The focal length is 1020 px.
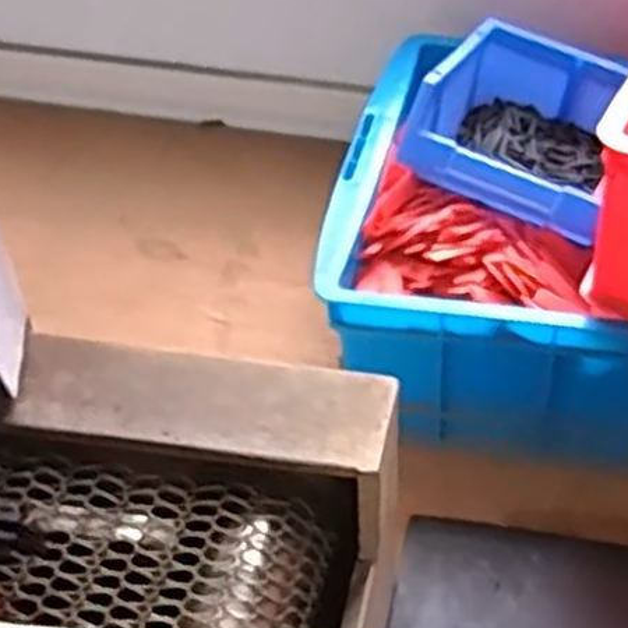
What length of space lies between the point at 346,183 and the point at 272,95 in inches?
14.13

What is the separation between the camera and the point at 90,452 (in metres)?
0.584

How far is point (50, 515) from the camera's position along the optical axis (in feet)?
1.855

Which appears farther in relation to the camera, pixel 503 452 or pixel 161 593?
pixel 503 452

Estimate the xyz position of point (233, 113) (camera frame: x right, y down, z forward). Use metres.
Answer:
(-0.086, -0.221, 1.177)

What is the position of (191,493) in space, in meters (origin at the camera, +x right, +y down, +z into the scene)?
(-0.066, 0.100, 0.569)

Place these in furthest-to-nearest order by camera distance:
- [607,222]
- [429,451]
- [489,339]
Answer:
[429,451], [489,339], [607,222]

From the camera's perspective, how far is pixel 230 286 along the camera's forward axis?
99.9 centimetres

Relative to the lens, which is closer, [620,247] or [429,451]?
[620,247]

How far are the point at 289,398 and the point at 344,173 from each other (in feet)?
1.002

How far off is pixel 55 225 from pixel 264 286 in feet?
0.718

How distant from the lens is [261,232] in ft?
3.502

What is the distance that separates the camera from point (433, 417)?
2.584ft

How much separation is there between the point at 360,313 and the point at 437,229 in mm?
101

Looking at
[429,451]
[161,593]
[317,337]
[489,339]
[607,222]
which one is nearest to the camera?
[161,593]

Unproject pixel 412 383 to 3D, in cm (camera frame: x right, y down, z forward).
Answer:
(7.5, 5.3, 76.9)

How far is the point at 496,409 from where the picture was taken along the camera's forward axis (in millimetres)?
770

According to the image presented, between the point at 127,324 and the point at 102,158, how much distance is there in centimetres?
27.3

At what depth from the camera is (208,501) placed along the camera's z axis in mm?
565

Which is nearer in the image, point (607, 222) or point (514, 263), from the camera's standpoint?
point (607, 222)

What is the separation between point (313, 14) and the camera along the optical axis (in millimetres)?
1097

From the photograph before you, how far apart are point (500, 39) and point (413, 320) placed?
30.0 centimetres

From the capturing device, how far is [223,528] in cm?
55.7
